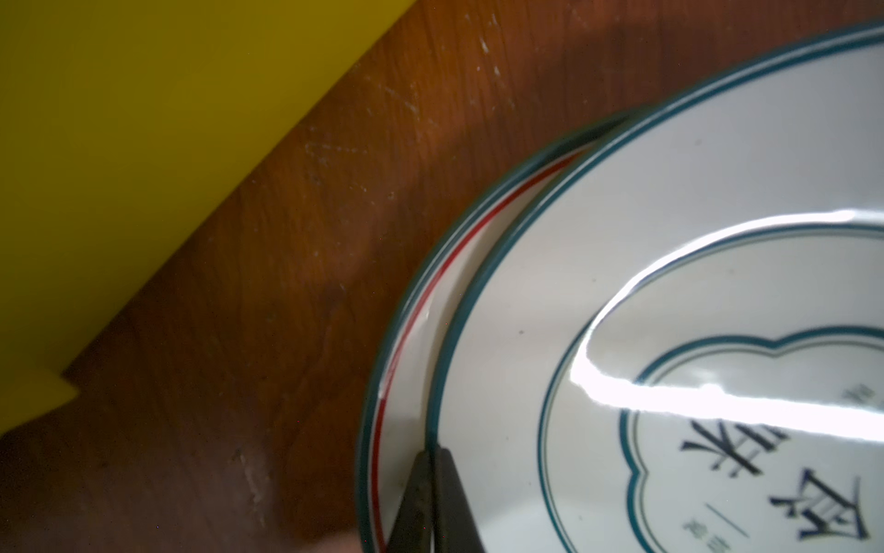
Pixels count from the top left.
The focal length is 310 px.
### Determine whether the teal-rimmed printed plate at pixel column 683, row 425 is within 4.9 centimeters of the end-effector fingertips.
no

